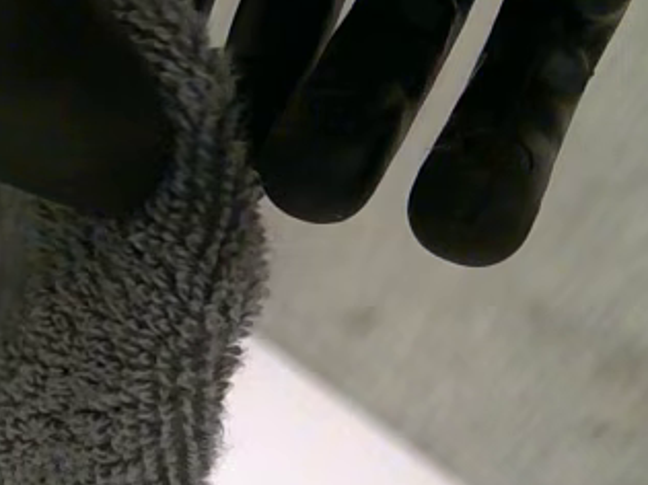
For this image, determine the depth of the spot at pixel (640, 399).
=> 64.3 cm
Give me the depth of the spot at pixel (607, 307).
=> 64.4 cm
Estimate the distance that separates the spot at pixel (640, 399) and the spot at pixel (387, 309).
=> 20.3 cm
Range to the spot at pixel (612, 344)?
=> 64.6 cm
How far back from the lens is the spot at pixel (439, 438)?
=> 69.8 cm
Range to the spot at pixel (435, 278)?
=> 68.7 cm
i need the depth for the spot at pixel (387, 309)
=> 70.4 cm
